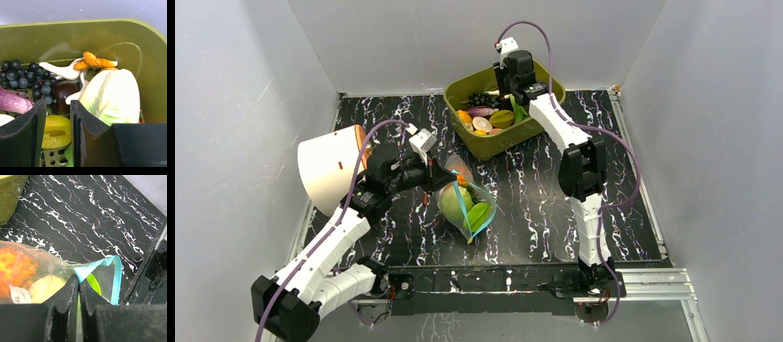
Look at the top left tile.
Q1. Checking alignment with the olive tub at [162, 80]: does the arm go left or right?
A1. Right.

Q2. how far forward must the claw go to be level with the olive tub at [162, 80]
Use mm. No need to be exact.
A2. 72 mm.

